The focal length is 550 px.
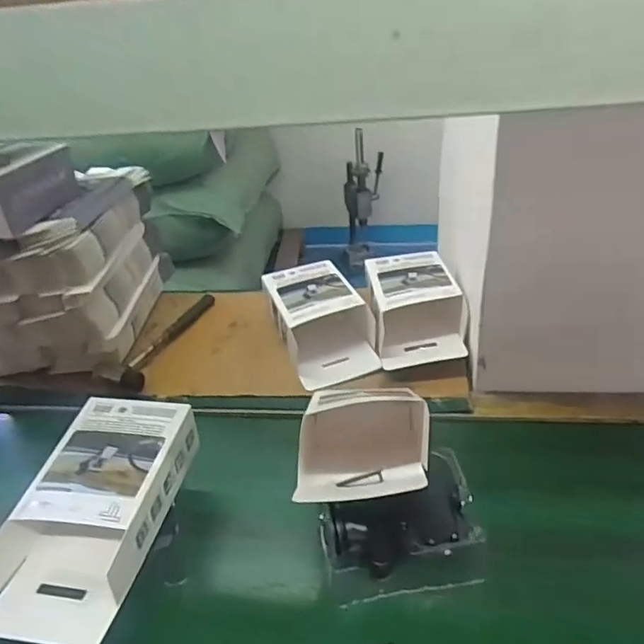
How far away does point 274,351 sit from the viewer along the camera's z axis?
0.958m

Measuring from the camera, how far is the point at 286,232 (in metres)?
2.911

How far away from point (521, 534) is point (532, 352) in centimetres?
32.6

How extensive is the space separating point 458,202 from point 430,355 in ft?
1.267

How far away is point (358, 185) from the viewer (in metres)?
2.642

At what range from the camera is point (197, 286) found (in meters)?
2.043

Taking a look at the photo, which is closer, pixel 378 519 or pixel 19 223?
pixel 378 519

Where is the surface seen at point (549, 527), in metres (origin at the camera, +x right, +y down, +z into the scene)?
(0.233, 0.210, 0.560)

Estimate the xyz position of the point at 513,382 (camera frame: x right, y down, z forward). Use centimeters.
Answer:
(28.5, 9.0, 81.6)

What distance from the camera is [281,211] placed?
2837mm

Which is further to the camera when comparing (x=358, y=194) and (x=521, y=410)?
(x=358, y=194)

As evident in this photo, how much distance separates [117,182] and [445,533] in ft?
2.664

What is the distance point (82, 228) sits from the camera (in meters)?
0.871

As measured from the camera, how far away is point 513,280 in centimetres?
81.5

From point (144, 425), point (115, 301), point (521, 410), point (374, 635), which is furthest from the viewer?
point (115, 301)

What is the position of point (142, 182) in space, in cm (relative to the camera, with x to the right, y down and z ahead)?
(-35.1, -27.4, 107.3)

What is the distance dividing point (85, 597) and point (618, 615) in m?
0.505

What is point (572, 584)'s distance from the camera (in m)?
0.530

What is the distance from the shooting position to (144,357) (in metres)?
0.955

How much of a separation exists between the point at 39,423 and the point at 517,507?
805 millimetres

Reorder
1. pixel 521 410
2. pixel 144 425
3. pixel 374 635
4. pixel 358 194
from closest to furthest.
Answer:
pixel 374 635, pixel 144 425, pixel 521 410, pixel 358 194

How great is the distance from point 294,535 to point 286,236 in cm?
228.5
